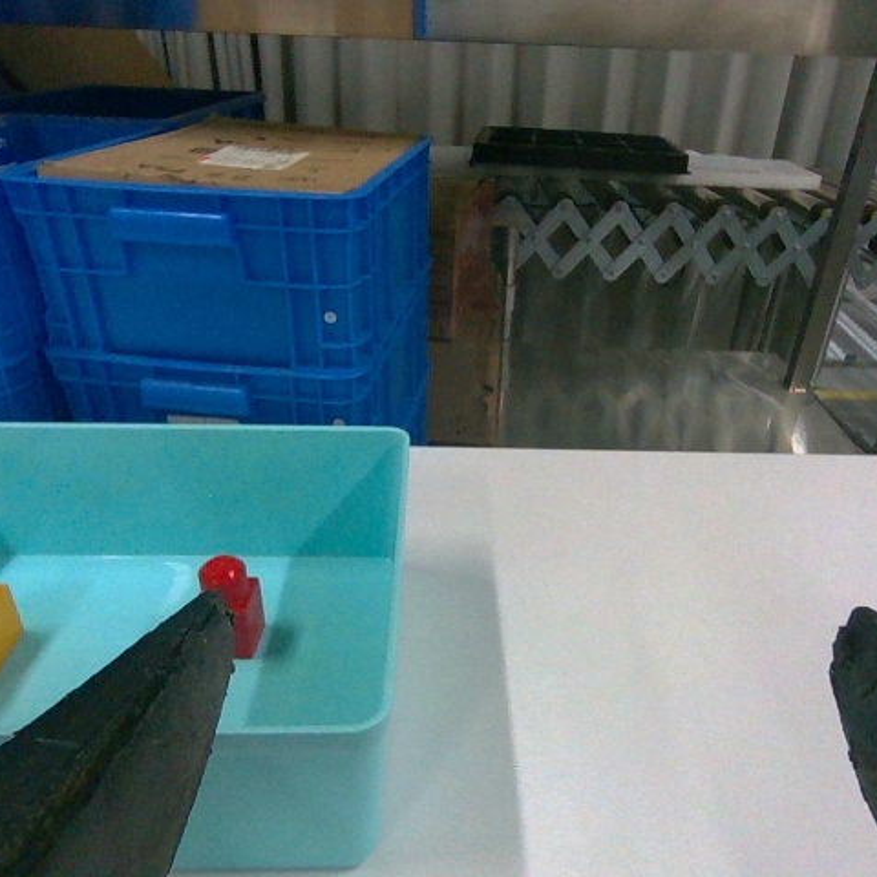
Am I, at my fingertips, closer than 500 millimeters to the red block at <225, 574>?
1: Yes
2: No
1: Yes
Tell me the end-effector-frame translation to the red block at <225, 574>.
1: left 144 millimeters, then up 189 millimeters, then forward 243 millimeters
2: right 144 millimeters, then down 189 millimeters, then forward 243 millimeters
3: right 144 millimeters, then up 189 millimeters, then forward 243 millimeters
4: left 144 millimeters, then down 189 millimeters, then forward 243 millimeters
4: left 144 millimeters, then down 189 millimeters, then forward 243 millimeters
